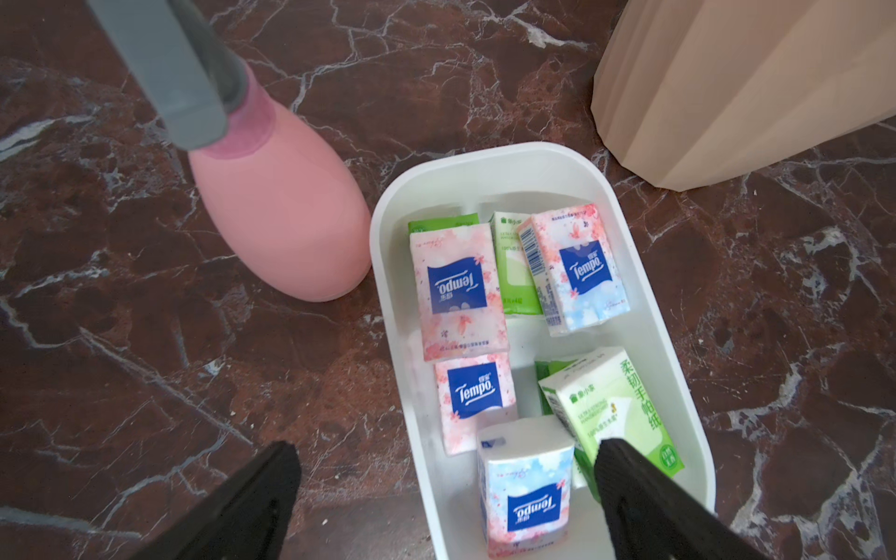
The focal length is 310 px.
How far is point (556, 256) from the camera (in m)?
0.20
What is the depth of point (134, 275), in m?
0.23
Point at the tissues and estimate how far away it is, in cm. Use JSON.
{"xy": [458, 290], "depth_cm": 19.0}
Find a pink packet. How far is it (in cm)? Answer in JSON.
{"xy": [526, 484], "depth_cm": 17.7}
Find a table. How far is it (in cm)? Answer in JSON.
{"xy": [144, 340], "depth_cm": 21.7}
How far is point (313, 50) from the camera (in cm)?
28.2
